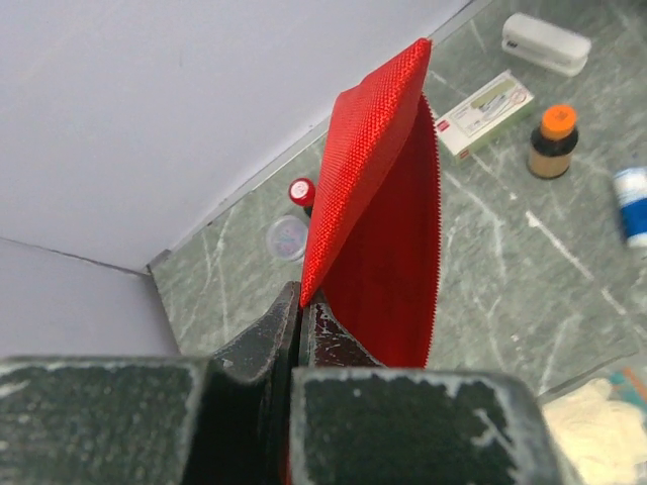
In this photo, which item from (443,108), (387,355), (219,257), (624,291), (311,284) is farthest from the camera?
(219,257)

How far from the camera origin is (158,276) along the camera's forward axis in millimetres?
657

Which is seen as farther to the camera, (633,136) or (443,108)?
(443,108)

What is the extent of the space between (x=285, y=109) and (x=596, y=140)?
1.292 feet

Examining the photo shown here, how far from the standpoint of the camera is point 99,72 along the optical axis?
0.398 metres

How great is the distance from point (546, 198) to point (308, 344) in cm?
45.8

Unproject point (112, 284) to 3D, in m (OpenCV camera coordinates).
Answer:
(-0.326, 0.061, 0.612)

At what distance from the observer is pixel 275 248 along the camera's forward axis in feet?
1.712

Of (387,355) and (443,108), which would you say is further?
(443,108)

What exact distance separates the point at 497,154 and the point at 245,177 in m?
0.373

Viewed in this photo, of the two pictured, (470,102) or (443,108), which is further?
(443,108)

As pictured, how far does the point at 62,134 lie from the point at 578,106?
597mm

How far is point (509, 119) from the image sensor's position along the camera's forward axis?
0.474 metres

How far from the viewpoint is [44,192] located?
479 mm

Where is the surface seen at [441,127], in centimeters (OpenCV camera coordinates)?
(14.8, -14.7, 49.3)

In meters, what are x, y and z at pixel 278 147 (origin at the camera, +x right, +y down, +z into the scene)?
(-0.069, -0.154, 0.621)

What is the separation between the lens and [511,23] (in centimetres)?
48.7

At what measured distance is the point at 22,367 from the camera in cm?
3.4

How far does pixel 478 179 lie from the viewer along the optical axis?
19.40 inches

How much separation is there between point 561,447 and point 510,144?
0.339 metres

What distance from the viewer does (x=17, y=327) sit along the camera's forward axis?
1.441 ft

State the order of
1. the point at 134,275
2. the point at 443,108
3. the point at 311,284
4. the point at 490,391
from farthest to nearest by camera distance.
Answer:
the point at 134,275, the point at 443,108, the point at 311,284, the point at 490,391

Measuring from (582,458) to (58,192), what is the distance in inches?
25.47
